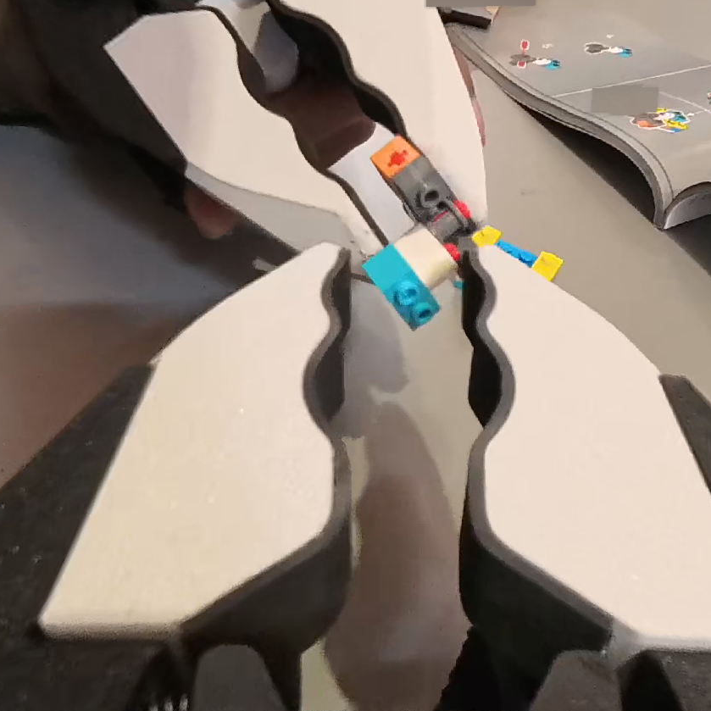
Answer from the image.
Operator: Give the 3D distance separating pixel [705, 465] and pixel [130, 575]. [inches] Number only.
Robot: 2.5
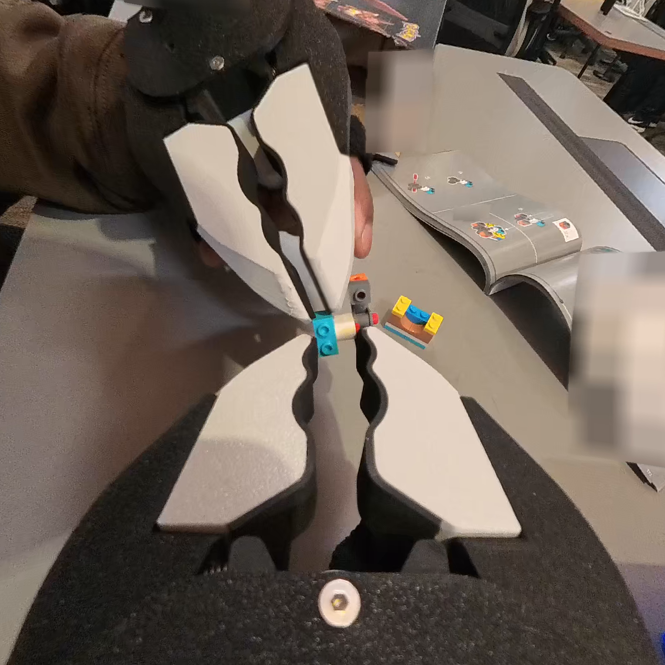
Operator: Give the 3D distance separating pixel [18, 64] and pixel [181, 637]. [inches] Number only.
Robot: 11.6
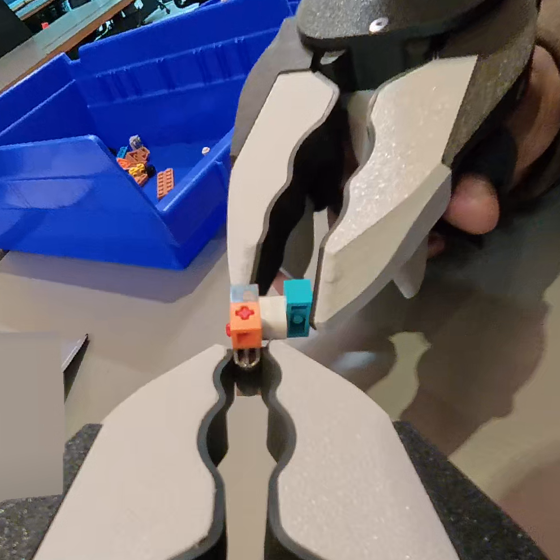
Operator: Give the 3D distance separating pixel [273, 337] and pixel [192, 404]. [inches] Number only.
Robot: 1.8
